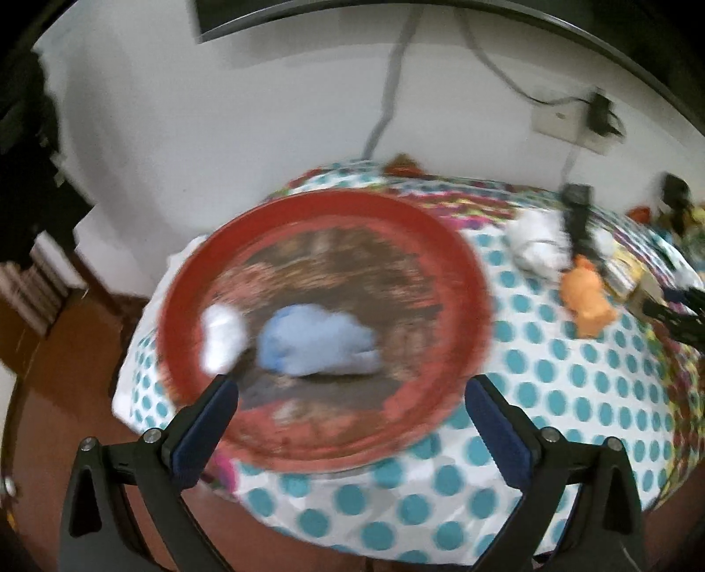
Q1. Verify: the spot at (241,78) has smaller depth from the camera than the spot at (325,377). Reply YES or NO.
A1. NO

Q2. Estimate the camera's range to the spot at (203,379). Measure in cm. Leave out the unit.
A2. 21.9

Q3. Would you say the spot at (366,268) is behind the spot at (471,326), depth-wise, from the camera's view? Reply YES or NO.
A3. YES

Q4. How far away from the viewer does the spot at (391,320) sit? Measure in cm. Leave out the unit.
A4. 24.8

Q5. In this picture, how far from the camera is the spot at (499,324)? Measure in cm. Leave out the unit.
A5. 23.2

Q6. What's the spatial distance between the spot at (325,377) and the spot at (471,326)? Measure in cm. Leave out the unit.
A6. 13.1

